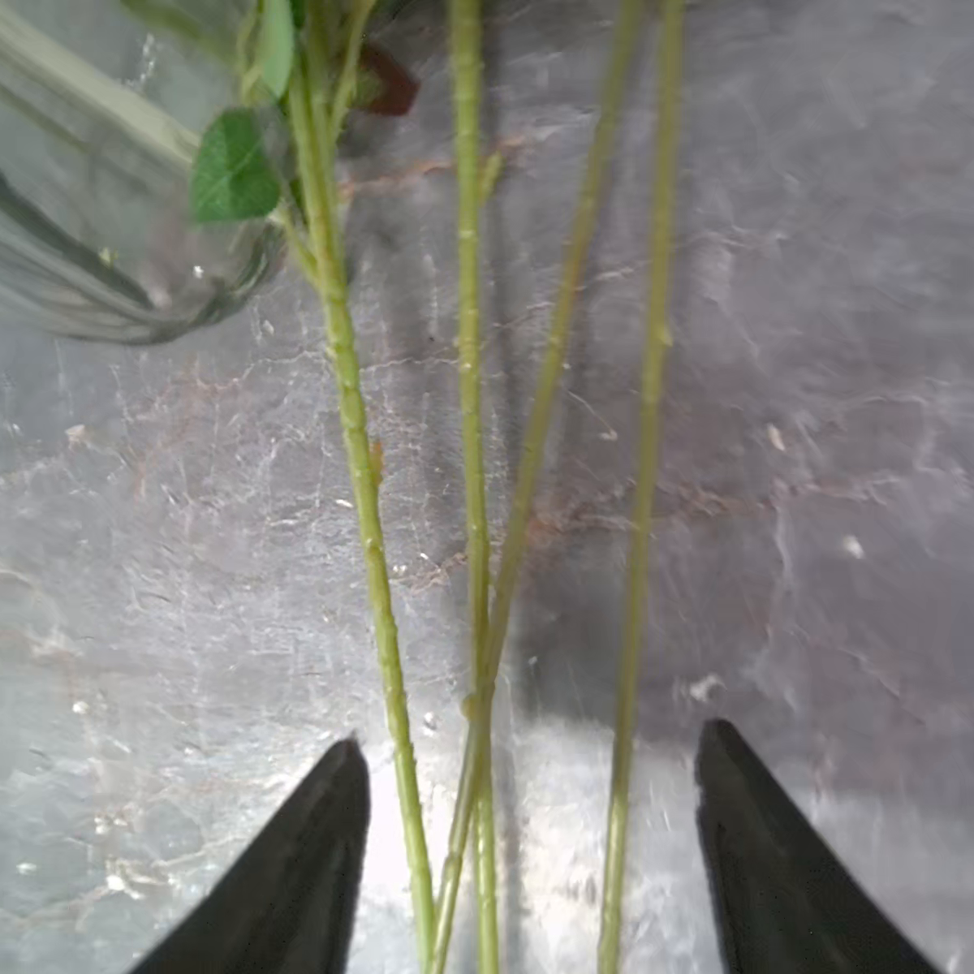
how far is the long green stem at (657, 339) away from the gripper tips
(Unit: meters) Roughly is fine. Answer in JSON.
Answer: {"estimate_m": 0.10}
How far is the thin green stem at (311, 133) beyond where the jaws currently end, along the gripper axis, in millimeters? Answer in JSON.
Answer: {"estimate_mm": 87}
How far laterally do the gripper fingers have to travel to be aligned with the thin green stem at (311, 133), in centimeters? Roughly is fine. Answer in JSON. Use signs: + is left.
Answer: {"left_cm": 5}
